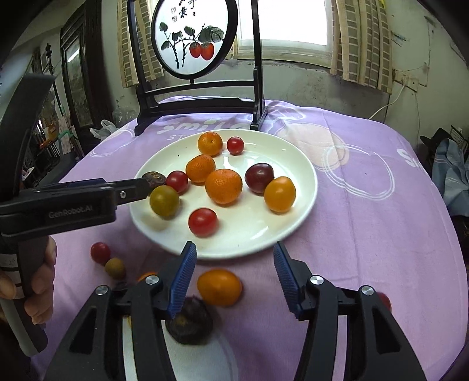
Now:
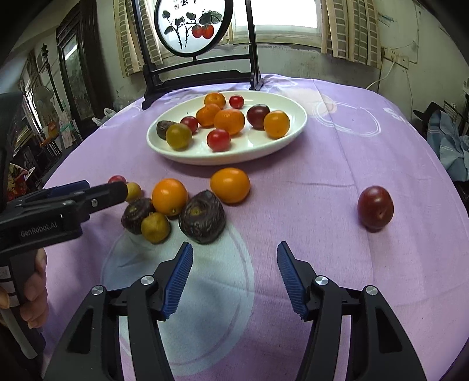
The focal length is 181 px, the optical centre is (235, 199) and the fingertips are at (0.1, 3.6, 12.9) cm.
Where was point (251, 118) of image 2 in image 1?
[250, 181]
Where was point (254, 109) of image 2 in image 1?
[254, 170]
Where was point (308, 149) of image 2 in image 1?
[313, 224]
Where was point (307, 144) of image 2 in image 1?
[313, 217]
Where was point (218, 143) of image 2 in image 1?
[203, 228]
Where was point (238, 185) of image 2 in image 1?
[228, 290]
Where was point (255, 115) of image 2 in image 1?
[255, 179]
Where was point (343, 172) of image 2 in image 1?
[348, 259]
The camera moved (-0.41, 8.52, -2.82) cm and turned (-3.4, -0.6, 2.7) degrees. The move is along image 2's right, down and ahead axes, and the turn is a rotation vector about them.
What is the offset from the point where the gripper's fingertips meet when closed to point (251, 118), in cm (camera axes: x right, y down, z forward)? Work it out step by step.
Same point in image 1: (250, 181)
Lens distortion: too large to triangulate
Depth by eye ~ 25.3 cm
Right of the camera ~ 2.3 cm
Down from the camera ~ -12.2 cm
Offset = (right, down, depth) - fingertips = (2.3, -12.2, 25.3) - (0.1, 3.6, 12.9) = (2.2, -15.8, 12.4) cm
Between the fingers? no
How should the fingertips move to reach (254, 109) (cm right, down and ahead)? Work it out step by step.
Same point in image 1: (254, 170)
Lens distortion: too large to triangulate
Depth by eye ~ 24.6 cm
Right of the camera ~ 2.8 cm
Down from the camera ~ -13.5 cm
Offset = (right, down, depth) - fingertips = (2.8, -13.5, 24.6) - (0.1, 3.6, 12.9) = (2.7, -17.1, 11.7) cm
Between the fingers? no
